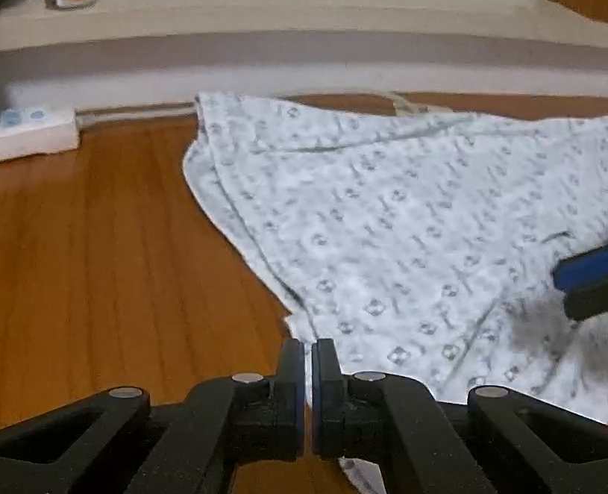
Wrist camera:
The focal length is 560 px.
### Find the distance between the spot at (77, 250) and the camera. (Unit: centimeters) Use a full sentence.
The depth of the spot at (77, 250) is 35.9 cm.

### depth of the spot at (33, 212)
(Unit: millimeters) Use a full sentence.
Relative to the camera, the spot at (33, 212) sits at a depth of 384 mm.

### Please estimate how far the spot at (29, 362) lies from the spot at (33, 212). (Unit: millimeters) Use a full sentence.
The distance separating the spot at (29, 362) and the spot at (33, 212) is roughly 143 mm.

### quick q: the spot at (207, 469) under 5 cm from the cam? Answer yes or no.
no

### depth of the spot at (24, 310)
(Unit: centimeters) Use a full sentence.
The spot at (24, 310) lies at roughly 31.2 cm from the camera.

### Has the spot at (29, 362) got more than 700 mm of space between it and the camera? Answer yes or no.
no

